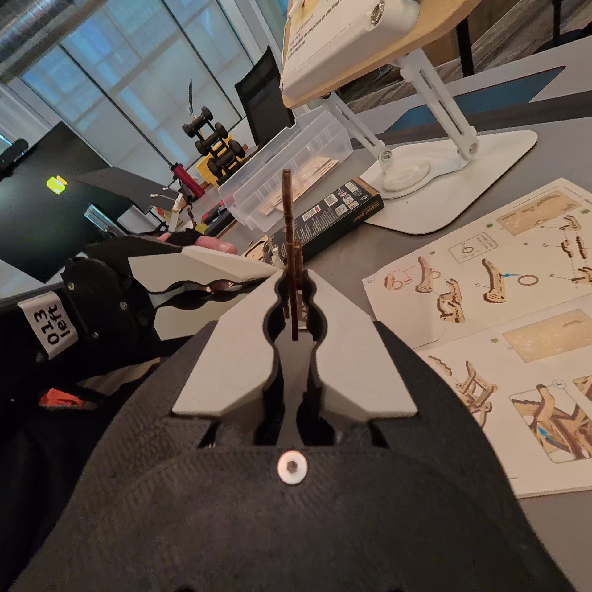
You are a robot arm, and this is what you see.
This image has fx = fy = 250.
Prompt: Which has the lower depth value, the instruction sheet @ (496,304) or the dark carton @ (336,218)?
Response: The instruction sheet, I think.

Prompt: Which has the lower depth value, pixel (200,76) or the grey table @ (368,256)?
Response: The grey table @ (368,256), I think.

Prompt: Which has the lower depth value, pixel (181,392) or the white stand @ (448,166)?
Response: Pixel (181,392), I think.

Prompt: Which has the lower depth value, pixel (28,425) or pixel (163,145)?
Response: Pixel (28,425), I think.

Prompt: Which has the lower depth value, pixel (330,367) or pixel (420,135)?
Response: Pixel (330,367), I think.

